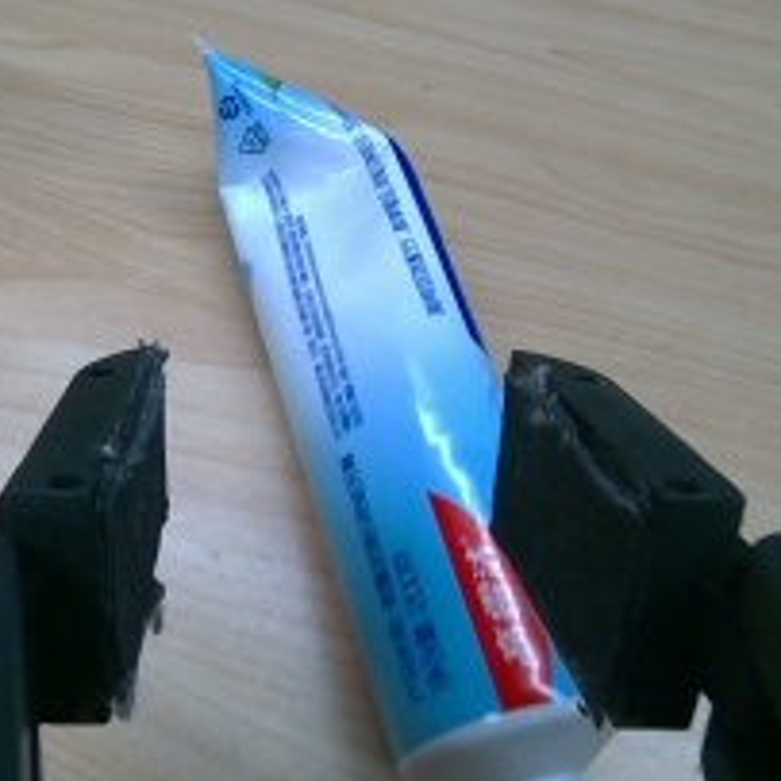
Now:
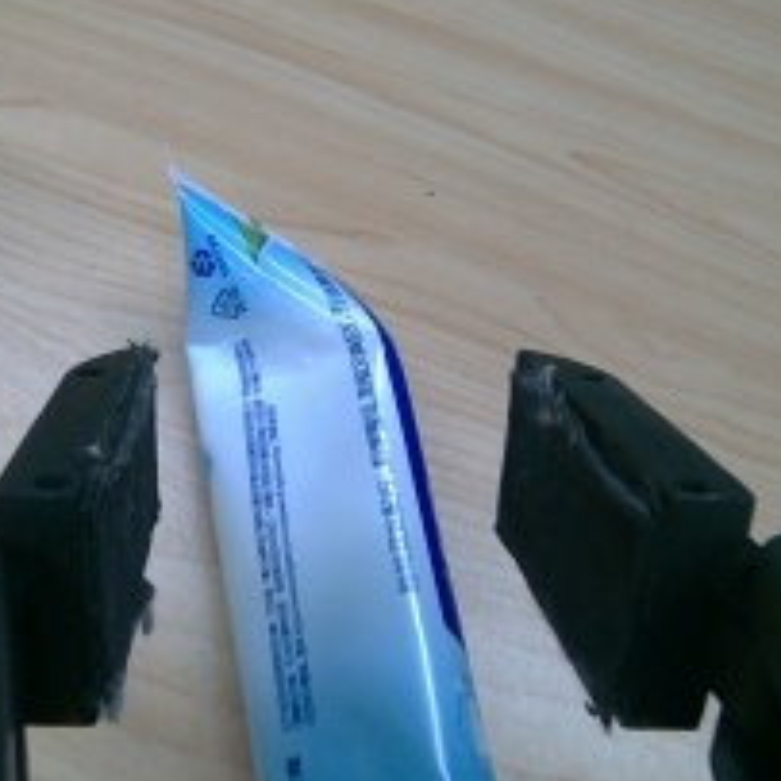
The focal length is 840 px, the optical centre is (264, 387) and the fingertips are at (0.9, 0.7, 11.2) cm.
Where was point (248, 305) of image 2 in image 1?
[271, 137]
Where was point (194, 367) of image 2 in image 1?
[226, 202]
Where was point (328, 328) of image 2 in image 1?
[344, 146]
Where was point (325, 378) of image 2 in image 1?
[345, 186]
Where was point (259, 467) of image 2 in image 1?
[293, 257]
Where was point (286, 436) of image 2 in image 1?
[315, 234]
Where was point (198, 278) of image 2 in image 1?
[225, 123]
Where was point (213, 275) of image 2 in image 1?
[239, 116]
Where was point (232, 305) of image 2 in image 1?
[258, 140]
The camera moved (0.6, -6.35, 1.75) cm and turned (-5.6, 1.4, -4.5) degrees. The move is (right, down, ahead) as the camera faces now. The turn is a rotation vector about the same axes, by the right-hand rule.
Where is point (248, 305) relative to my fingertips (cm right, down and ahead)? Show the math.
In image 1: (271, 137)
Lens distortion: small
With the camera's turn undone = (271, 137) rotated by (5.6, -1.4, 4.5) degrees = (274, 45)
Parallax in y = 45 − 305 = -260 px
Pixels from centre = 45 − 387 = -342 px
Depth = (focal length × move down − pixels from centre × move ahead) / parallax = (840 × (-6.35) − (-342) × 1.75) / (-260) = (-5334 − (-598.5)) / (-260) = -4735.5 / (-260) = 18.2 cm
Right of the camera = (x − centre x) × depth / focal length = (248 − 264) × 18.2 / 840 = -0.3 cm
Down from the camera = (y − centre y) × depth / focal length = (305 − 387) × 18.2 / 840 = -1.8 cm
From the fingertips = (right, down, depth) − fingertips = (-0.3, -1.8, 18.2) − (0.9, 0.7, 11.2) = (-1.2, -2.5, 7.0) cm
Between the fingers? no
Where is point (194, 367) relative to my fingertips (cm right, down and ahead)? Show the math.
In image 1: (226, 202)
Lens distortion: small
With the camera's turn undone = (226, 202) rotated by (5.6, -1.4, 4.5) degrees = (222, 110)
Parallax in y = 110 − 367 = -257 px
Pixels from centre = 110 − 387 = -277 px
Depth = (focal length × move down − pixels from centre × move ahead) / parallax = (840 × (-6.35) − (-277) × 1.75) / (-257) = (-5334 − (-484.75)) / (-257) = -4849.25 / (-257) = 18.9 cm
Right of the camera = (x − centre x) × depth / focal length = (194 − 264) × 18.9 / 840 = -1.6 cm
Down from the camera = (y − centre y) × depth / focal length = (367 − 387) × 18.9 / 840 = -0.5 cm
From the fingertips = (right, down, depth) − fingertips = (-1.6, -0.5, 18.9) − (0.9, 0.7, 11.2) = (-2.5, -1.2, 7.7) cm
Between the fingers? no
